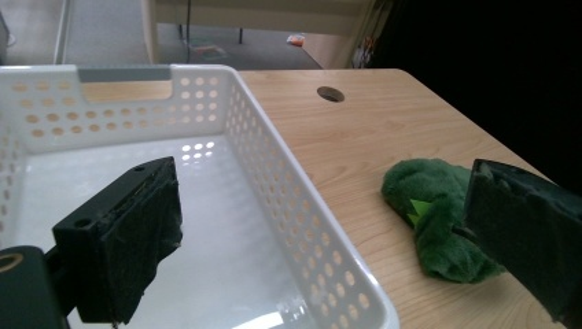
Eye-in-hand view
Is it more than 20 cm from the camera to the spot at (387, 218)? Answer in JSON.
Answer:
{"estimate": true}
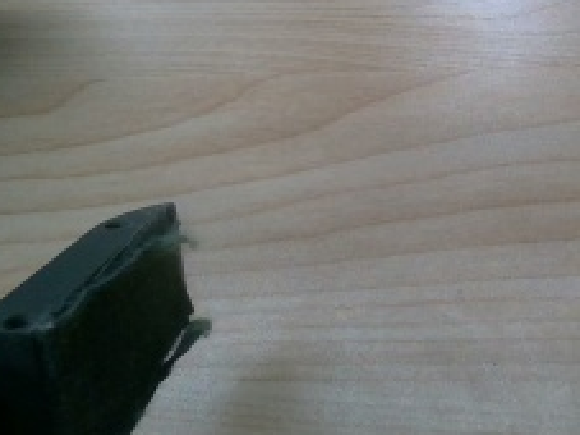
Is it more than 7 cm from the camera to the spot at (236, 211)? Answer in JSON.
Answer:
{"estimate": true}
